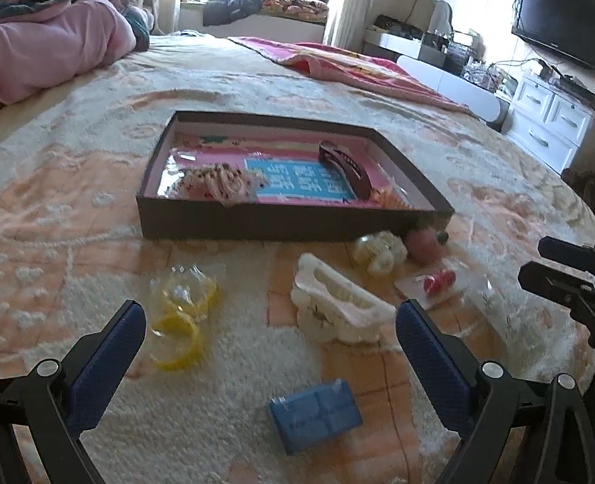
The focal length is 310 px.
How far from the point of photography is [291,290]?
8.39 inches

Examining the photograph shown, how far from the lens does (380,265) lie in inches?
9.28

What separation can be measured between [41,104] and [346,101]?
0.687 meters

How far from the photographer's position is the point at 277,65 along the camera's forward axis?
2.987 feet

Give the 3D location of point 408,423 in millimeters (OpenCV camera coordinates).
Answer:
(71, 113, 160)

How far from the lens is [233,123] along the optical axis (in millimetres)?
405

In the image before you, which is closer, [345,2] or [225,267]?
[225,267]

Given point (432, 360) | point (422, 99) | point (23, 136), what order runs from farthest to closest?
point (422, 99) > point (23, 136) > point (432, 360)

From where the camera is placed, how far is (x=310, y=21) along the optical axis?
2401 mm

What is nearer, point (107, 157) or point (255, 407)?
point (255, 407)

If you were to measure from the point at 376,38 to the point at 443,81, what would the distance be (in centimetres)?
103.5

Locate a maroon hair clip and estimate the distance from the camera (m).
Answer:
[345,169], 0.349 m

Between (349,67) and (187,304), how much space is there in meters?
1.204

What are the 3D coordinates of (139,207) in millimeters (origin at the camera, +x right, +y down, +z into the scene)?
(-122, -26, 216)

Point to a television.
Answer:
(563,30)

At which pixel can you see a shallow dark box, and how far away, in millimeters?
(294, 221), 253 millimeters

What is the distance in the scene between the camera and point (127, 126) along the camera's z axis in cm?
39.6

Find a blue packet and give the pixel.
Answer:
(315, 415)

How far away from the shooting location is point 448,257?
0.945 feet

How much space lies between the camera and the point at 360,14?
2.362 meters

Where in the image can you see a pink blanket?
(360, 71)

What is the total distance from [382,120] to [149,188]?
55.5 cm
